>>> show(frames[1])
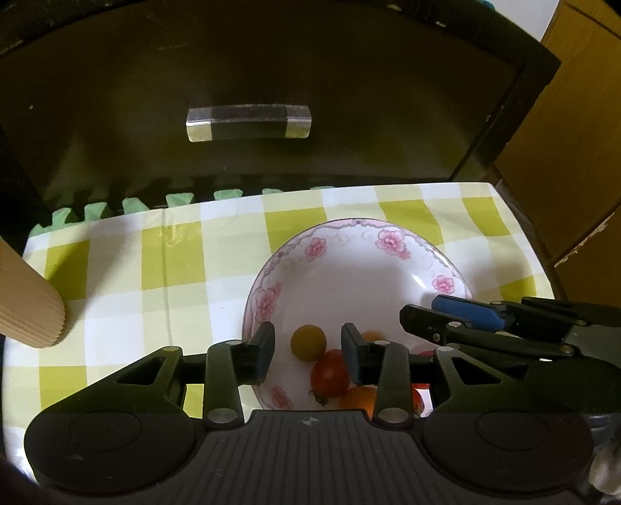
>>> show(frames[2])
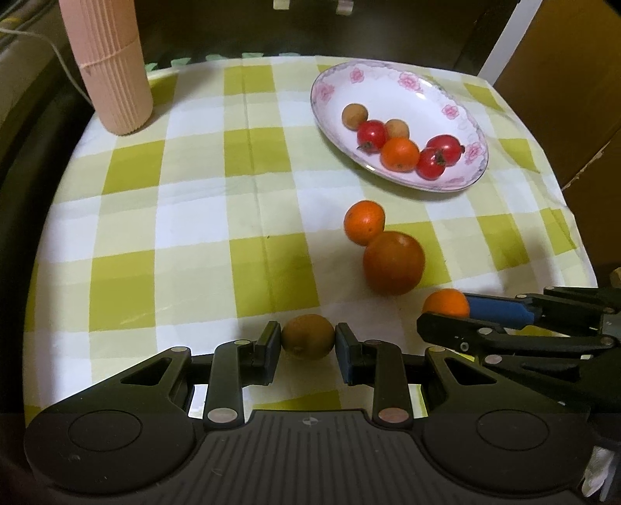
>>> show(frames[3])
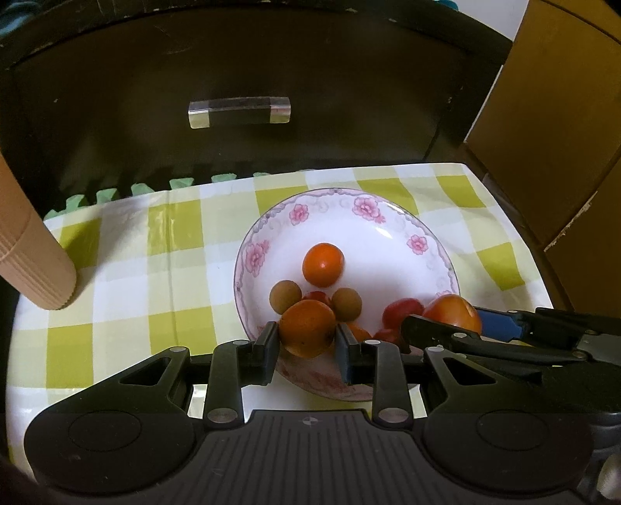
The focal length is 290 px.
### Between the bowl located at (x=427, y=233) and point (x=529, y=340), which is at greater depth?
The bowl located at (x=427, y=233)

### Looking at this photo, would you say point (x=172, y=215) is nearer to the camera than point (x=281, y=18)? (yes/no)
No

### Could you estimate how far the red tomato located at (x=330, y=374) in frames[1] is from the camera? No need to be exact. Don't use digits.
One hundred seventy-five millimetres

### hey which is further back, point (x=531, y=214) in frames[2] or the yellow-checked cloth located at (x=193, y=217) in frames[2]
Point (x=531, y=214) in frames[2]

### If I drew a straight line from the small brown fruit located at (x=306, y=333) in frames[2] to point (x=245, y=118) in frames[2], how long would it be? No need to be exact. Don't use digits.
Two hundred ten millimetres

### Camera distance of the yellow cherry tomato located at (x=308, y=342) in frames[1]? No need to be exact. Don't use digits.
One hundred eighty-five millimetres

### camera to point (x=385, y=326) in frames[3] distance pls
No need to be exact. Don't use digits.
Two hundred fifteen millimetres

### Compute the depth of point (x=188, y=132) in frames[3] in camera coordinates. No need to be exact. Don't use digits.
Two hundred forty-one millimetres

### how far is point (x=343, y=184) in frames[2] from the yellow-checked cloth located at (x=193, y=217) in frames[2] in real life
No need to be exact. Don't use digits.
One hundred twenty-three millimetres

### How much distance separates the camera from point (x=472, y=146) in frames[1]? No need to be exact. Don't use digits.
Two hundred fifty-four millimetres

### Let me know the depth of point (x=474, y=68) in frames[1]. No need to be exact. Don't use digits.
One hundred seventy millimetres

